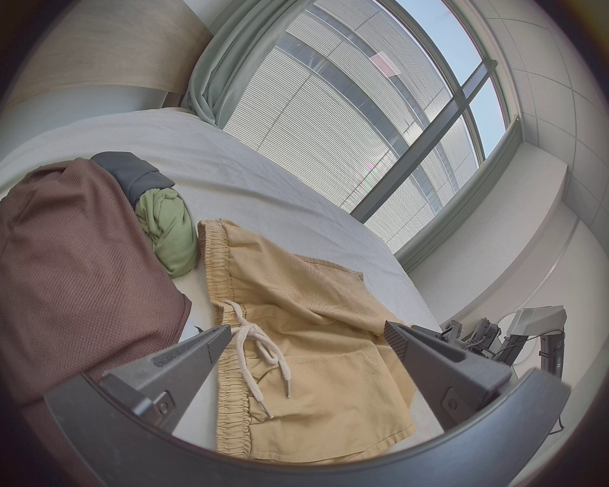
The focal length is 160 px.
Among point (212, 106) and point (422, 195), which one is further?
point (422, 195)

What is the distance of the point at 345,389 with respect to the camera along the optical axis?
0.188 meters

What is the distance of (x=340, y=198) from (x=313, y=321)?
1314 mm

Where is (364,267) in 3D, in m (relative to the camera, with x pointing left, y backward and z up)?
(-0.235, -0.607, -0.095)

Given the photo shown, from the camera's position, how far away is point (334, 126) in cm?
100.5

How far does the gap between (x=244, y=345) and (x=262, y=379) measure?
4.1 cm

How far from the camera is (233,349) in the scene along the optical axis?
0.145 m

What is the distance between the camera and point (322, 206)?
88.0 cm

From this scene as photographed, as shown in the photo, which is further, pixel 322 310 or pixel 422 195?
pixel 422 195

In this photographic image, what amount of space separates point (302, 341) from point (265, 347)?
0.222 feet

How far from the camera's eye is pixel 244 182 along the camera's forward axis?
469 millimetres

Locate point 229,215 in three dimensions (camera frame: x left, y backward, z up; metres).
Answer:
(0.153, -0.318, 0.058)

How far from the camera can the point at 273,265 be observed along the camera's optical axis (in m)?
0.225

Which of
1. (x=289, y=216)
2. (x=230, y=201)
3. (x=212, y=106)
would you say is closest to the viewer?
(x=230, y=201)

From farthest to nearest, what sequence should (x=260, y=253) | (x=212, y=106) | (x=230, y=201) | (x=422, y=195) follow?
1. (x=422, y=195)
2. (x=212, y=106)
3. (x=230, y=201)
4. (x=260, y=253)

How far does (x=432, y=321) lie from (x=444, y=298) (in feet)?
3.493

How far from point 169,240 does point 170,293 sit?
0.211 feet

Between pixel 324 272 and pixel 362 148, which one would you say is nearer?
pixel 324 272

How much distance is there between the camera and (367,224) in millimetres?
1494

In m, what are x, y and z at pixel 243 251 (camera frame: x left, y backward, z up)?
(0.075, -0.196, -0.011)

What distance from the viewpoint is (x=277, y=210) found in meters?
0.473

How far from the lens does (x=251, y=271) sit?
184 millimetres

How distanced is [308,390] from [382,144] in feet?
5.002
